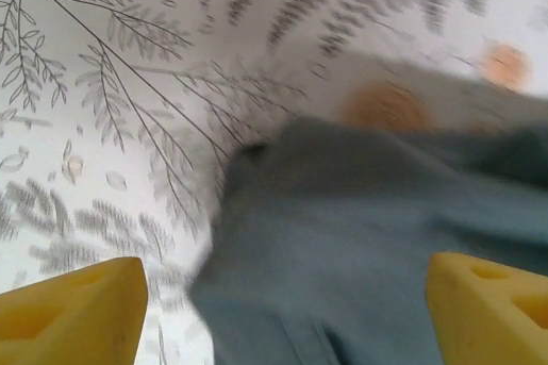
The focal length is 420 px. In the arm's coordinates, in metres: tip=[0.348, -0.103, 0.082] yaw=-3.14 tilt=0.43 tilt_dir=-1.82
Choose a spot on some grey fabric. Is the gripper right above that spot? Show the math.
Grey fabric: pixel (339, 212)
Spot straight below the gripper: (271, 226)
Offset right in the image ≈ 0.022 m
Offset up in the image ≈ 0.005 m
Image right, in the arm's axes = (cos(yaw), sin(yaw)) = (cos(-3.14), sin(-3.14)) = (-1.000, -0.002)
Image up, in the arm's axes = (-sin(yaw), cos(yaw)) = (0.002, -1.000)
Move = offset right × image right + offset up × image up = 0.022 × (-1.000, -0.002) + 0.005 × (0.002, -1.000) = (-0.022, -0.005) m
Target = tip + move = (0.348, -0.103) + (-0.022, -0.005) = (0.326, -0.108) m
Distance to move = √((-0.022)² + (-0.005)²) = 0.023 m
Lined up (within 0.02 m)? 0.023 ≥ 0.02, so no
